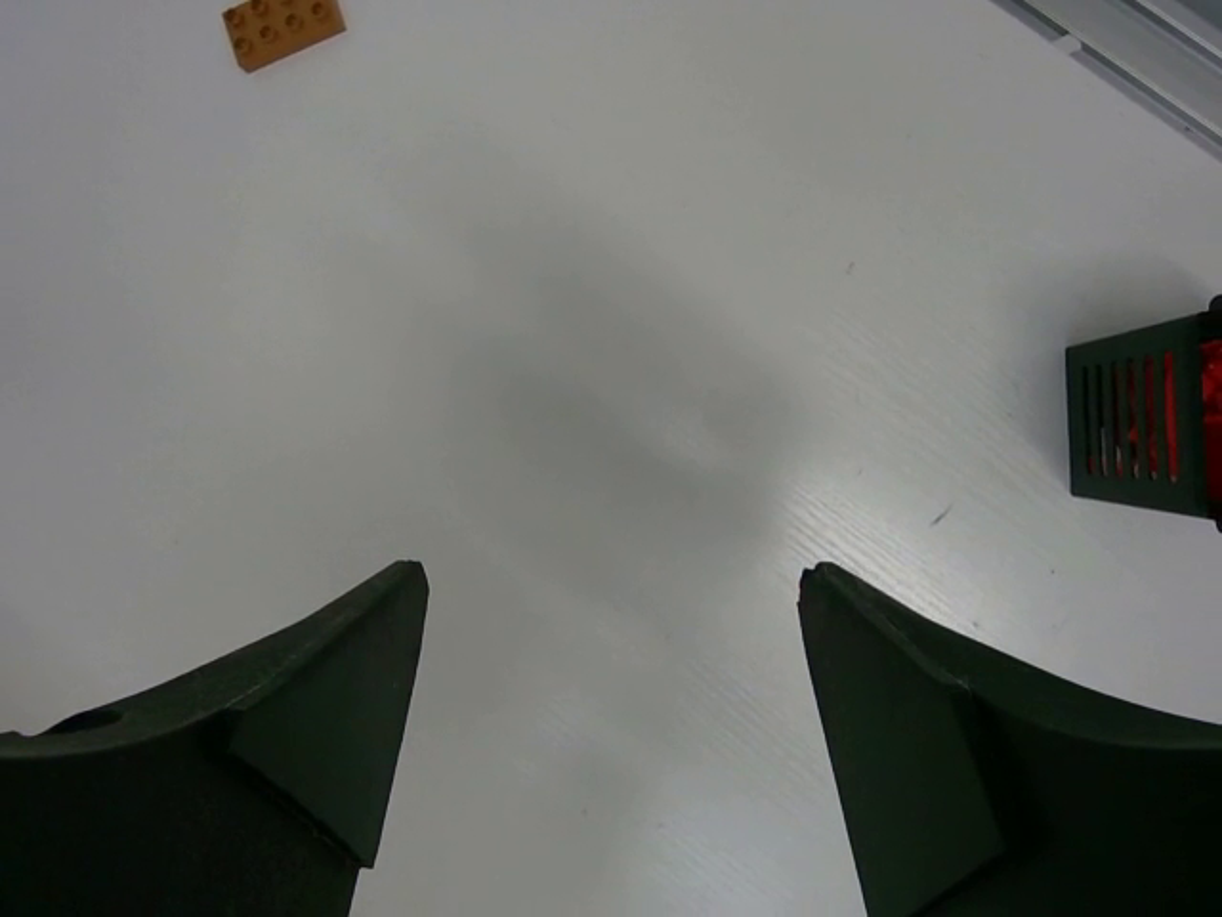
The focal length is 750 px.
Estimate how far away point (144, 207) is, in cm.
43.3
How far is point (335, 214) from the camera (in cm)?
41.7
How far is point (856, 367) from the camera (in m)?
0.383
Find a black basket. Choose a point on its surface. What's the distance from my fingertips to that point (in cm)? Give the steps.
Where the fingertips would meet: pixel (610, 577), depth ~ 14.9 cm
Black basket: pixel (1138, 449), depth ~ 30.6 cm
Ahead = object depth - fingertip depth = 30.6 - 14.9 = 15.7 cm
Right of the fingertips ~ 21.4 cm
Down from the fingertips ~ -2.9 cm
Straight-line distance = sqrt(ahead**2 + right**2 + down**2) = sqrt(15.7**2 + 21.4**2 + (-2.9)**2) = 26.7 cm
